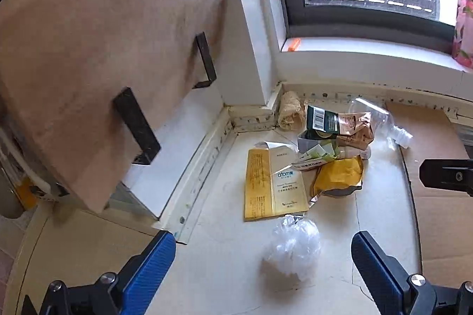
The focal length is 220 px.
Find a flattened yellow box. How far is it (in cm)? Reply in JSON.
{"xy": [272, 184], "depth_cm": 32.2}
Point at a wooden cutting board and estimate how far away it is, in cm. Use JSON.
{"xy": [96, 54], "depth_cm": 9.9}
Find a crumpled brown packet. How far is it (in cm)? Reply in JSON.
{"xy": [358, 131], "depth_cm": 29.2}
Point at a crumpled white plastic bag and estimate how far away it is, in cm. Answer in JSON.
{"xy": [294, 249], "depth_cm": 21.3}
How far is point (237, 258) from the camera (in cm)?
26.2
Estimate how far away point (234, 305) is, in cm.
22.2
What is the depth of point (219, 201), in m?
0.325
